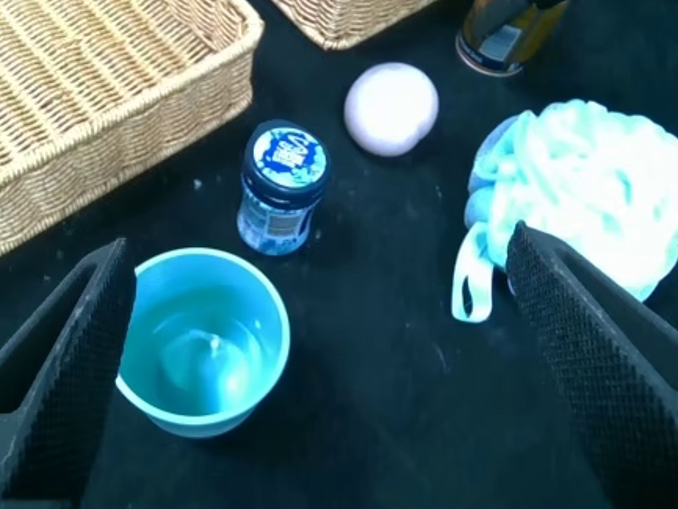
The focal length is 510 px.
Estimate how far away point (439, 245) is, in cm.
35.9
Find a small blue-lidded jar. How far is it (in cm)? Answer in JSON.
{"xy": [282, 185], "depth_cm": 27.2}
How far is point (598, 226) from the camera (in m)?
0.287
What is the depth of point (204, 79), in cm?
32.2
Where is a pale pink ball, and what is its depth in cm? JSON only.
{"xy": [392, 107], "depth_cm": 35.5}
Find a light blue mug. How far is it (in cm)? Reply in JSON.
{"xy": [202, 339], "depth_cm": 30.1}
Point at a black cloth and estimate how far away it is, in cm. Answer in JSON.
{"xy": [384, 440], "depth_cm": 29.7}
